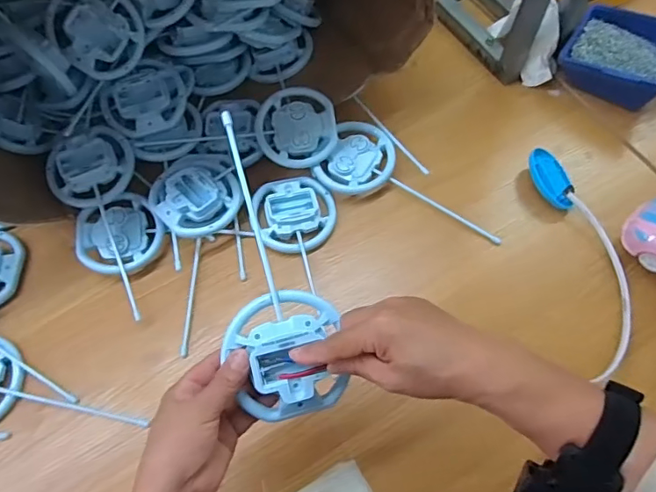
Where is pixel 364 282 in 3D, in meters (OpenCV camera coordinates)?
(0.044, 0.044, 0.618)

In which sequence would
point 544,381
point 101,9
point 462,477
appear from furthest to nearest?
point 101,9 > point 462,477 > point 544,381

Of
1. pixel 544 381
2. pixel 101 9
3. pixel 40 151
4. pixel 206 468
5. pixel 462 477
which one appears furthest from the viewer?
pixel 40 151

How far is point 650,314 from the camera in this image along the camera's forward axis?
1.809 feet

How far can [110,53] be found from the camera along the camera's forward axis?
60.4 centimetres

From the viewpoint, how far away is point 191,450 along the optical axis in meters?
0.355

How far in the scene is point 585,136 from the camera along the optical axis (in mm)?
679

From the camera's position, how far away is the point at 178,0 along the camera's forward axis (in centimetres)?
61.0

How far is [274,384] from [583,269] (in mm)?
401

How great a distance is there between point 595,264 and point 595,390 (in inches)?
12.19

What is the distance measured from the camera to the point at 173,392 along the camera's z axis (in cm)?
40.0

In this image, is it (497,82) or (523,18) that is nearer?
(523,18)

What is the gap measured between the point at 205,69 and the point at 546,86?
1.558ft

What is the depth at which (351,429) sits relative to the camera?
21.18 inches

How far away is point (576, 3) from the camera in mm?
623

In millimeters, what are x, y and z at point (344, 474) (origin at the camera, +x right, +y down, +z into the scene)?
(17, 233, 515)

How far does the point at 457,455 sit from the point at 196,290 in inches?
13.55

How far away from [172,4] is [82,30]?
0.108 m

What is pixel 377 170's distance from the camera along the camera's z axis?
64.2cm

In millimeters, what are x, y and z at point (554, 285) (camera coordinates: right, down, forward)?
(261, 46, 583)

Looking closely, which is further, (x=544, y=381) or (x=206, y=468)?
(x=206, y=468)

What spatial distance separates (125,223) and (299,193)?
0.715 ft
